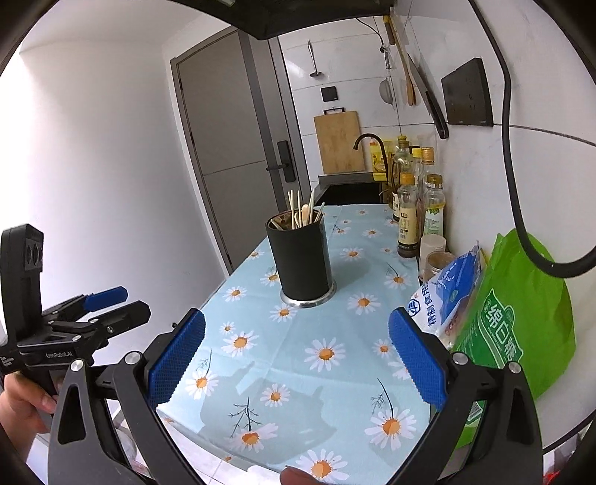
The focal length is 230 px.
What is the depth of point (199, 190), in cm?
173.3
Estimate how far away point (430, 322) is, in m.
0.29
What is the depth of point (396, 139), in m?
1.11
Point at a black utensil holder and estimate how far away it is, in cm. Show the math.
Location: (301, 253)
Opposite edges: (275, 265), (328, 256)
Apparent size = √((328 - 275)² + (265 - 256)²) = 54 px
Real size ≈ 10.0 cm
Distance from the camera = focal length × real size / apparent size = 230 × 10.0 / 54 = 42.6 cm
